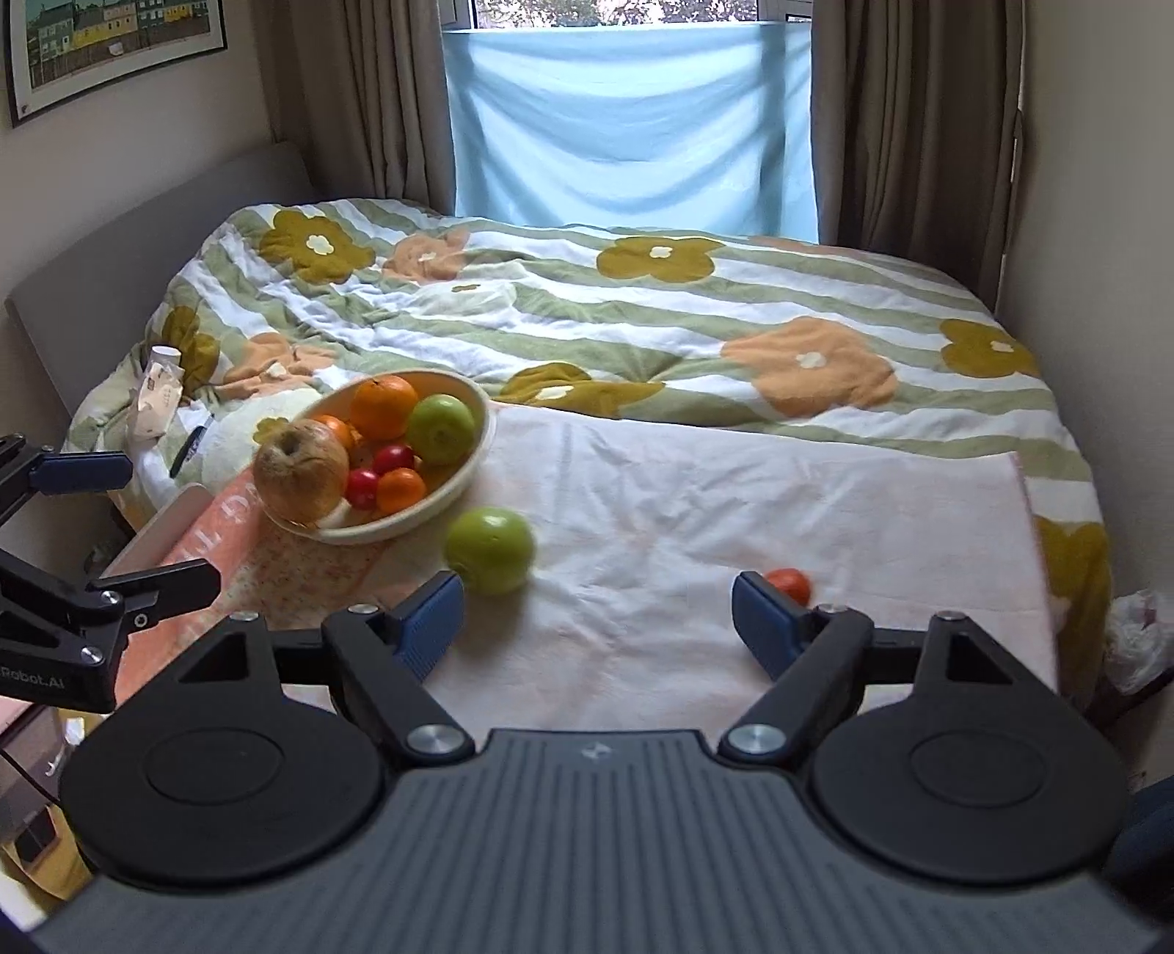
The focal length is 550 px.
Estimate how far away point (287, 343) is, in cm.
102.8
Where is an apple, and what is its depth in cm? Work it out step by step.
Pixel: (489, 549)
Edges: (444, 542), (534, 560)
Size in pixels = sqrt((534 - 444)**2 + (560 - 542)**2) = 92 px
Real size ~ 5.4 cm
Depth = focal length * real size / size in pixels = 550 * 5.4 / 92 = 32.3 cm
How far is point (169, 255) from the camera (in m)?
1.039
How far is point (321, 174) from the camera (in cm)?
150.8
